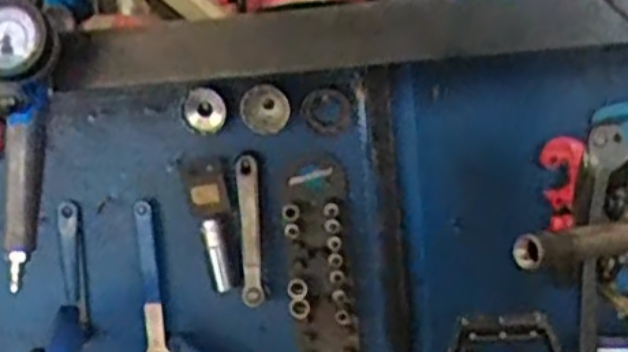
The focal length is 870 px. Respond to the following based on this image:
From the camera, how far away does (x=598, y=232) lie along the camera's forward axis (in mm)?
627

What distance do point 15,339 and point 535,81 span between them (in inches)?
25.30

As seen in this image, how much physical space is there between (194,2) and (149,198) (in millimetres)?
294

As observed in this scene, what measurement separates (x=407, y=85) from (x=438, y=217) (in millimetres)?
167

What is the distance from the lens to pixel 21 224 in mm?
671

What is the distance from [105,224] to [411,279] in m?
0.35

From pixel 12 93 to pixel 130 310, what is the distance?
1.255ft

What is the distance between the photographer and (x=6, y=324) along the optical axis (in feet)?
3.26

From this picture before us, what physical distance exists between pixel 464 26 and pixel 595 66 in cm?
14.1

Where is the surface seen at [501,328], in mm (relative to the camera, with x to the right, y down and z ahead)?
(159, 129, 738)

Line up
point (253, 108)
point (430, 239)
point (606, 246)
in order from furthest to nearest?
point (430, 239)
point (253, 108)
point (606, 246)

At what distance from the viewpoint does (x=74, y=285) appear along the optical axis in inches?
38.40

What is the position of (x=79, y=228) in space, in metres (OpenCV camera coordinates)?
(-0.261, 0.059, 0.964)

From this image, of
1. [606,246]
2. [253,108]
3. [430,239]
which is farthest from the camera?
[430,239]

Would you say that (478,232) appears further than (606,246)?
Yes

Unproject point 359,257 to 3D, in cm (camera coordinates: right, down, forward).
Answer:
(5.0, 9.0, 95.9)

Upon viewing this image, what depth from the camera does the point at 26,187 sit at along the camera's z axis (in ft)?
2.20

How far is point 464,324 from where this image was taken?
0.74m

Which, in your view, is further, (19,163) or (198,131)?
(198,131)

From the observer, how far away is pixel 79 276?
972mm

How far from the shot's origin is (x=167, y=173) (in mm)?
930

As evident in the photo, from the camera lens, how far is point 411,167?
0.94 m

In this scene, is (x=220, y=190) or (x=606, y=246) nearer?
(x=606, y=246)
